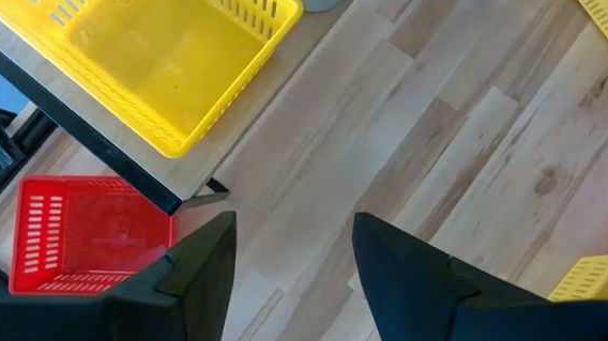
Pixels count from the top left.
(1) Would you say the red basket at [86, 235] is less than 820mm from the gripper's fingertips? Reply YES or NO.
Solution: YES
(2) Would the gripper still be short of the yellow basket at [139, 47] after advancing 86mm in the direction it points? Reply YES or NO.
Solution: YES
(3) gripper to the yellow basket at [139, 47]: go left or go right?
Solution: left
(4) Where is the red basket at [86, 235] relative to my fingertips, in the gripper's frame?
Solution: left by 214mm / down by 144mm / forward by 235mm
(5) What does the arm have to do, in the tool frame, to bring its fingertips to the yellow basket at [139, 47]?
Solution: left by 103mm / up by 53mm / forward by 163mm
